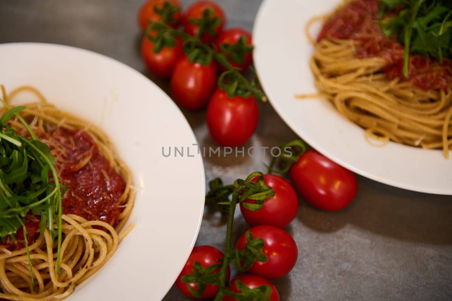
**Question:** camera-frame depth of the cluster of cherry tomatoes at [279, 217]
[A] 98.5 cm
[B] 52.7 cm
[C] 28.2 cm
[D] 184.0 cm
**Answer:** [C] 28.2 cm

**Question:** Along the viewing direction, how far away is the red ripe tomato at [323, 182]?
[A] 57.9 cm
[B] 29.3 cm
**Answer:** [B] 29.3 cm

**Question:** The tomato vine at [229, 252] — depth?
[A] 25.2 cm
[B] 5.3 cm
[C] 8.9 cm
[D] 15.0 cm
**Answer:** [A] 25.2 cm

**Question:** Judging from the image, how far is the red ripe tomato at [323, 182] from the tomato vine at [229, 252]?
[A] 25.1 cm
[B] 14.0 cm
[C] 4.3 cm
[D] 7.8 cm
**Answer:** [D] 7.8 cm

